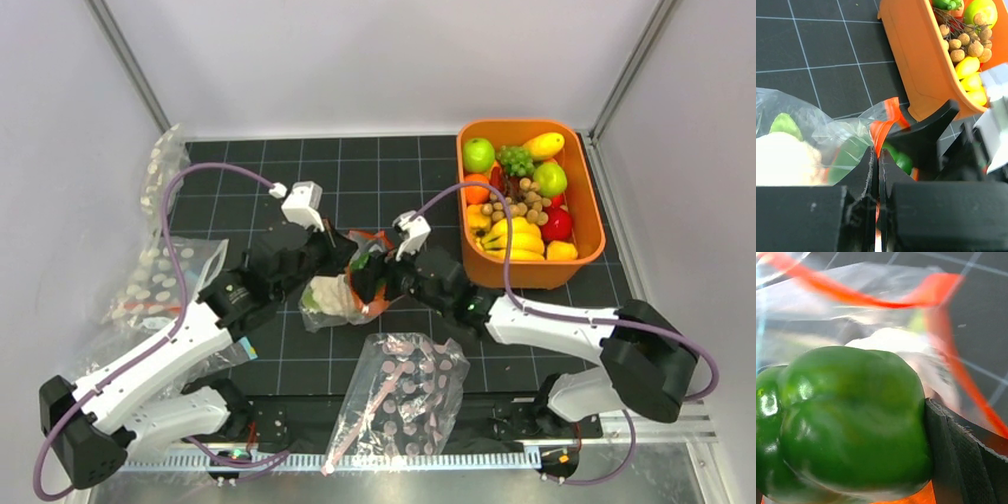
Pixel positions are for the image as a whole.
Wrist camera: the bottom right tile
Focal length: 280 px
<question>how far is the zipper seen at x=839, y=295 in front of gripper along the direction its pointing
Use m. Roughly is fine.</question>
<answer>0.26 m or so.</answer>
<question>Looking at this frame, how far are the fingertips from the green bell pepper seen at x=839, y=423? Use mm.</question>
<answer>The green bell pepper seen at x=839, y=423 is 60 mm away.</answer>
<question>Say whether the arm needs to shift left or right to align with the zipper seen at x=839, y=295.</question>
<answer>Looks like left.</answer>
